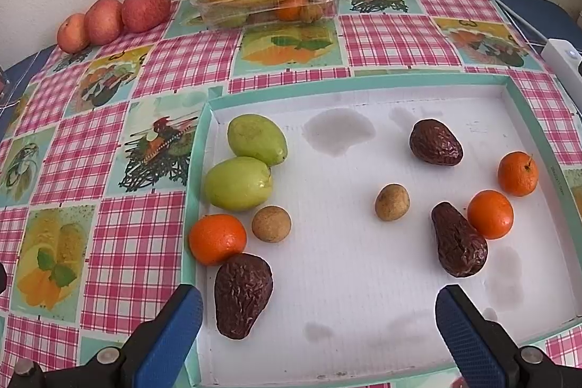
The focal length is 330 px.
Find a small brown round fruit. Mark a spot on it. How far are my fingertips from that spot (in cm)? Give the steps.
Where the fingertips would meet: pixel (319, 290), depth ≈ 12.9 cm
Small brown round fruit: pixel (272, 222), depth ≈ 22.0 cm
Forward = object depth - fingertip depth = 22.0 - 12.9 = 9.1 cm
Right of the fingertips ≈ -3.1 cm
Down from the fingertips ≈ -2.2 cm
Distance = sqrt(forward^2 + right^2 + down^2) = sqrt(9.1^2 + (-3.1)^2 + (-2.2)^2) = 9.9 cm
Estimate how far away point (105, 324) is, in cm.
21.1
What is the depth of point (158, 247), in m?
0.242
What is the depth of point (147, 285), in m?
0.227
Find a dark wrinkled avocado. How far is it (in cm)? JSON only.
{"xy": [464, 251], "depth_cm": 19.2}
